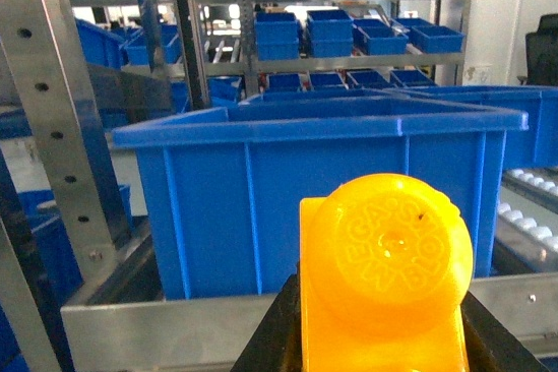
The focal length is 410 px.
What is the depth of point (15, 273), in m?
0.444
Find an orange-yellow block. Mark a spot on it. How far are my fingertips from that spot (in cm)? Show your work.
Where the fingertips would meet: pixel (367, 291), depth ≈ 10.0 cm
Orange-yellow block: pixel (389, 251), depth ≈ 6.7 cm
Ahead = object depth − fingertip depth = 6.7 − 10.0 = -3.3 cm
Right of the fingertips ≈ 0.1 cm
Down from the fingertips ≈ -1.4 cm
Distance = √(ahead² + right² + down²) = √((-3.3)² + 0.1² + (-1.4)²) = 3.6 cm
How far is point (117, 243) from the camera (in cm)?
48.4
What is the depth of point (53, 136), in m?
0.419
